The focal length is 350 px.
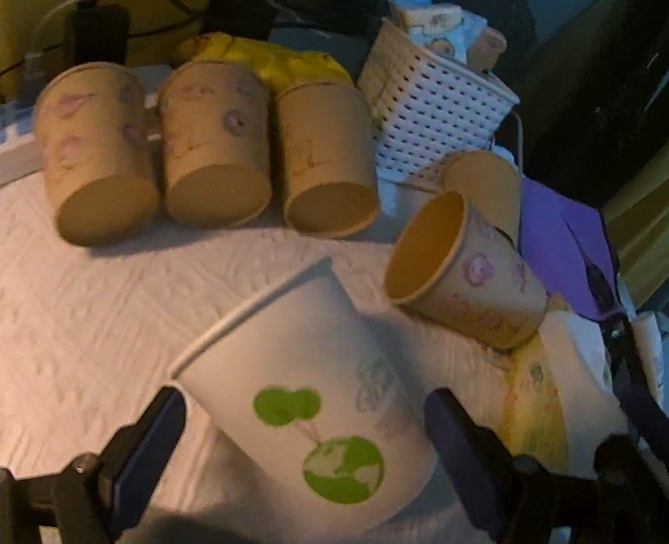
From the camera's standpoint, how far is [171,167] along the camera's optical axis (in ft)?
0.483

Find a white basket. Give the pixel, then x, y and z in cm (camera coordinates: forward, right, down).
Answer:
[441,106], at (22.5, 8.0, -12.1)

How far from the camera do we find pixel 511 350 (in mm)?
210

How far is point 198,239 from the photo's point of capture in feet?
0.576

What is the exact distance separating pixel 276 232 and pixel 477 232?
111mm

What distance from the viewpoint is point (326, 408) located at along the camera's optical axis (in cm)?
9.2

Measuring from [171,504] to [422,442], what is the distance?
0.098 meters

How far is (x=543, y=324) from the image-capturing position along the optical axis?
0.608ft

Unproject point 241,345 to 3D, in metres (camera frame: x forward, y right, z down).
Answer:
(0.087, -0.024, 0.019)

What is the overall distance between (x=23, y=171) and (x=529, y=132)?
3.239 feet

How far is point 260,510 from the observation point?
4.43 inches

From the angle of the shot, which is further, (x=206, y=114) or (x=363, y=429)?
(x=206, y=114)

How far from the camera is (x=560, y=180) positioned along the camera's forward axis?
28.81 inches

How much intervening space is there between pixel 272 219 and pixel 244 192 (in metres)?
0.038

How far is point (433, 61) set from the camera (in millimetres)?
196

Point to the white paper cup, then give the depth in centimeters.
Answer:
(305,389), 9.1 centimeters

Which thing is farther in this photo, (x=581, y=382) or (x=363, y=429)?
(x=581, y=382)

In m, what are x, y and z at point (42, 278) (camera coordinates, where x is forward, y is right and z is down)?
(0.126, -0.143, 0.000)

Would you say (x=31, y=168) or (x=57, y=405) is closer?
(x=57, y=405)
